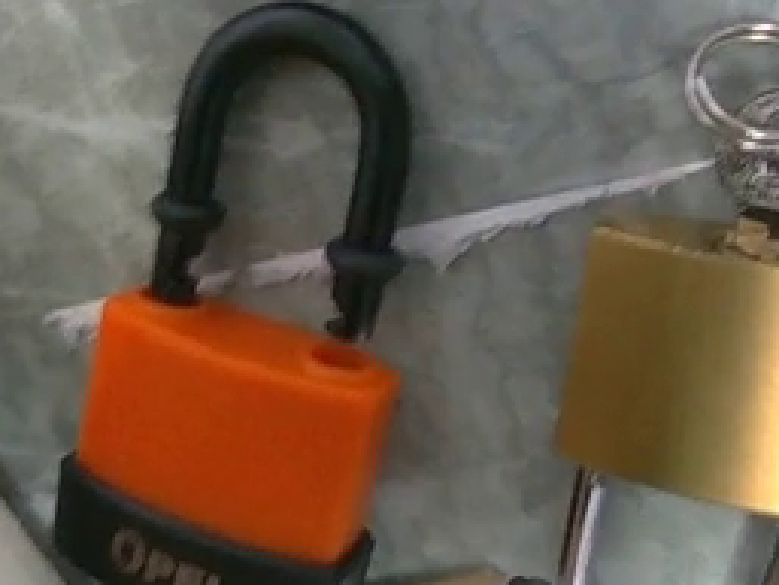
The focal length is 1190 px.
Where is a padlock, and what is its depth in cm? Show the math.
Position in the image: (219, 477)
Edge pixels: (99, 345), (394, 399)
Size in the image = sqrt((394 - 99)**2 + (399 - 345)**2) = 300 px
Real size ~ 4.1 cm
Distance = focal length * real size / size in the image = 1190 * 4.1 / 300 = 16.3 cm
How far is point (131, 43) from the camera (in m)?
0.16
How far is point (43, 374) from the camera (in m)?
0.19
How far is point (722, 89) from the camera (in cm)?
13.6
